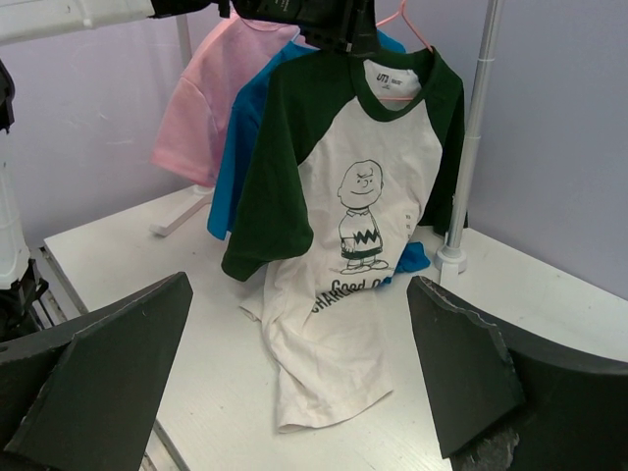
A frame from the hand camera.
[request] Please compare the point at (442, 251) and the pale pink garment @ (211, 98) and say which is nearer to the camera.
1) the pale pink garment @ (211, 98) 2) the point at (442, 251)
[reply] 1)
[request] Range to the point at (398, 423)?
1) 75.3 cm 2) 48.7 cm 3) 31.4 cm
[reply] 2)
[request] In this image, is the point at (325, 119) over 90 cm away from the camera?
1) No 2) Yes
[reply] 1)
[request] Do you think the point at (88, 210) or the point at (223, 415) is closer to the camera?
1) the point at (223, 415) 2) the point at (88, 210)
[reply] 1)
